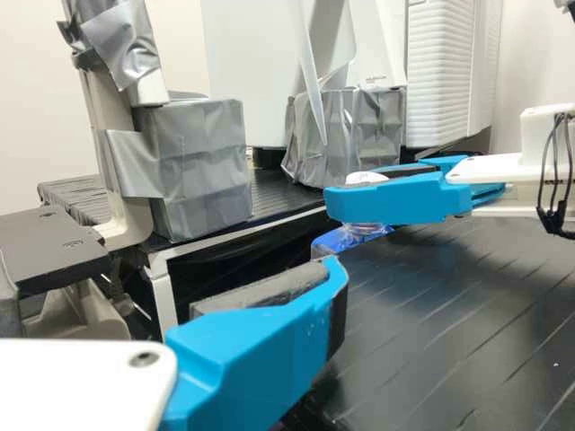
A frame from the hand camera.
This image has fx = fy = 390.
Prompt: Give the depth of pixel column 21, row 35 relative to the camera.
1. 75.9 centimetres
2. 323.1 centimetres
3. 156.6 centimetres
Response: 1. 75.9 centimetres

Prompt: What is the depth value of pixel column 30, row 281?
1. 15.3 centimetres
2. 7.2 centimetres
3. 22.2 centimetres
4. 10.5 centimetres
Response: 3. 22.2 centimetres

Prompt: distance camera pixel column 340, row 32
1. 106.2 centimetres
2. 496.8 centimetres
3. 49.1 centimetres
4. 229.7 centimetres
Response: 3. 49.1 centimetres

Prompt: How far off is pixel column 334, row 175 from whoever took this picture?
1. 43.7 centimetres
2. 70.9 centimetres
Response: 1. 43.7 centimetres

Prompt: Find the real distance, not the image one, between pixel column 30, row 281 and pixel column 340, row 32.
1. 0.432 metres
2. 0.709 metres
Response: 1. 0.432 metres

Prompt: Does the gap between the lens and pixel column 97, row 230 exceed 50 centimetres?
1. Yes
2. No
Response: 2. No

